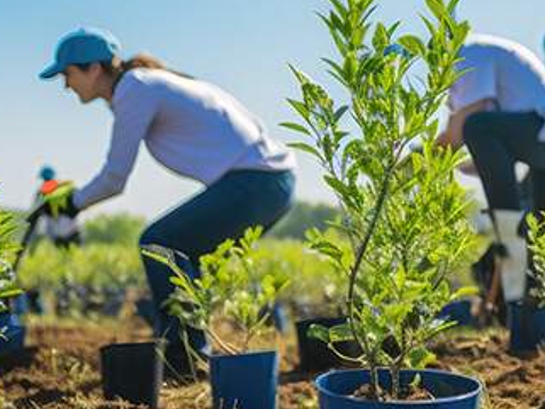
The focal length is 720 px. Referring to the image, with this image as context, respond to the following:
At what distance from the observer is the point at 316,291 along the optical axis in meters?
9.21

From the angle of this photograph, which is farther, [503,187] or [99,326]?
[99,326]

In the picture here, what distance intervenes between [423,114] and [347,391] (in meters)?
0.74

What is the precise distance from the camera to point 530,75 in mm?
4254

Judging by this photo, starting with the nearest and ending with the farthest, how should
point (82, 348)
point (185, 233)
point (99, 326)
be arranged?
point (185, 233) → point (82, 348) → point (99, 326)

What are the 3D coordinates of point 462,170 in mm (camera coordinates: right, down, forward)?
(1453, -259, 5433)

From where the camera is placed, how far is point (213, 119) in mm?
3876

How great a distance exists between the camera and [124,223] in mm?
23836

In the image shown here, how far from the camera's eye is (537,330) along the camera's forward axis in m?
3.86

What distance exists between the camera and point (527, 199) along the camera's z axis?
5.41m

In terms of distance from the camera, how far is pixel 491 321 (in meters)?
5.20

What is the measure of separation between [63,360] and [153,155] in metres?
1.43

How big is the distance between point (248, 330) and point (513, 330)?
1619 mm

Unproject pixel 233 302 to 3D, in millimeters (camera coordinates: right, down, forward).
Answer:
(-164, 426, 3140)

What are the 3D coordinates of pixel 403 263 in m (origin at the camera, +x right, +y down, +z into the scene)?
(0.33, 0.15, 1.78)

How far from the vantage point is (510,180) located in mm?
4344

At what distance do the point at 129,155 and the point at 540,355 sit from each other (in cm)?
239

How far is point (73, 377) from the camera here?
3.90m

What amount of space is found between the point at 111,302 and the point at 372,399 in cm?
826

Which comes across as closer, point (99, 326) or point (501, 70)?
point (501, 70)

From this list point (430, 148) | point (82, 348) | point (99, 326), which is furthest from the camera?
point (99, 326)

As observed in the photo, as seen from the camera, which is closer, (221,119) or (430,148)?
(430,148)

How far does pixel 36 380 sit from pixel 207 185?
1.32m
